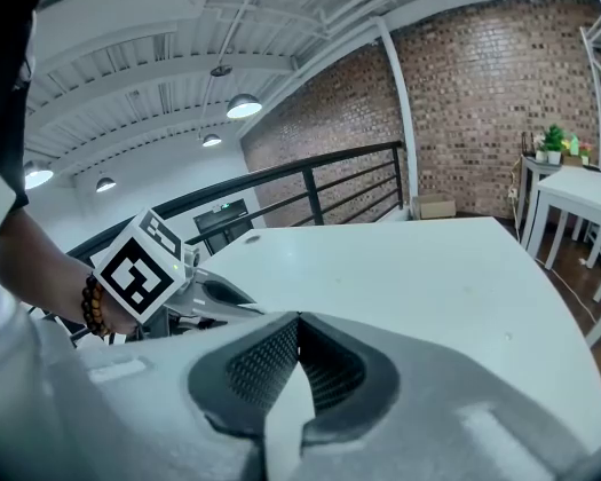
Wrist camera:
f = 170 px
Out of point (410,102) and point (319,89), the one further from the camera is point (319,89).
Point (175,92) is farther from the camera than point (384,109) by 0.4 meters.
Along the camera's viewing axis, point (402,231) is 0.4 meters out.
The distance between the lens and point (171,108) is 2.5 meters.
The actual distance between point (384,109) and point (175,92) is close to 3.5 meters.
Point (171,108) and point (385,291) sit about 4.6 meters from each other.
